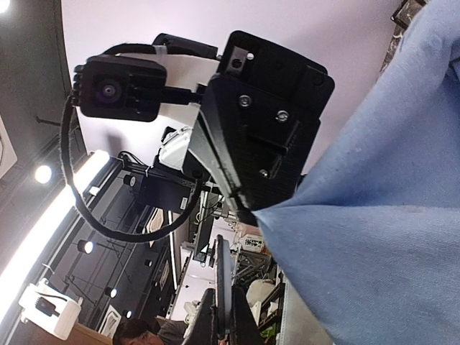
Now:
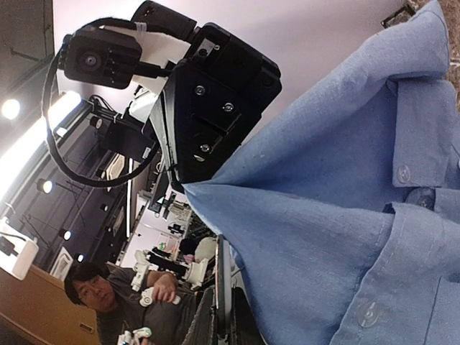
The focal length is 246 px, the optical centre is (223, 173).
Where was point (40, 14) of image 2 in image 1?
[59, 81]
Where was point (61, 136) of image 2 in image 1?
[94, 195]
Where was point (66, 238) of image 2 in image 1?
[112, 296]
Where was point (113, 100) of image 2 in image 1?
[142, 154]
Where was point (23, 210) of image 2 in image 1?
[66, 271]
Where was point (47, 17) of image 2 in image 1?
[67, 83]
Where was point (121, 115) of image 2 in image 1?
[151, 166]
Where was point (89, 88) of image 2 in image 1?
[116, 143]
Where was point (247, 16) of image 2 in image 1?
hidden
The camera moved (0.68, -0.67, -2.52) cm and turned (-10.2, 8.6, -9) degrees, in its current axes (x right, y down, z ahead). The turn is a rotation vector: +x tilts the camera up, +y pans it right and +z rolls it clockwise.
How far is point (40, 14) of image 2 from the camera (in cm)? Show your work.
Match in image 1: (59, 81)
Lens distortion: too large to triangulate
Depth: about 195.8 cm
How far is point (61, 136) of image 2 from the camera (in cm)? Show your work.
Match in image 1: (94, 195)
Lens distortion: too large to triangulate
Depth: about 69.6 cm
